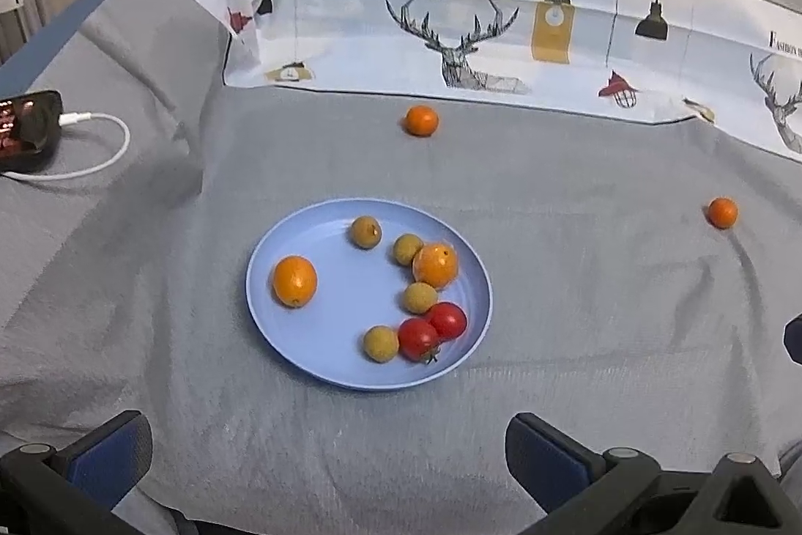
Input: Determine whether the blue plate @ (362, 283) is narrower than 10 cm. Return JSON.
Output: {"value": false}
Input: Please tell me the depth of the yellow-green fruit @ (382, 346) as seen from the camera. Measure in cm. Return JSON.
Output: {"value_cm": 39.5}
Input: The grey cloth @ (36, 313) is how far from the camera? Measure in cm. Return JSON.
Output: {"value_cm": 27.4}
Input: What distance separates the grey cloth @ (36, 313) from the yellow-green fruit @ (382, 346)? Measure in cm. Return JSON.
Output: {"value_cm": 23.7}
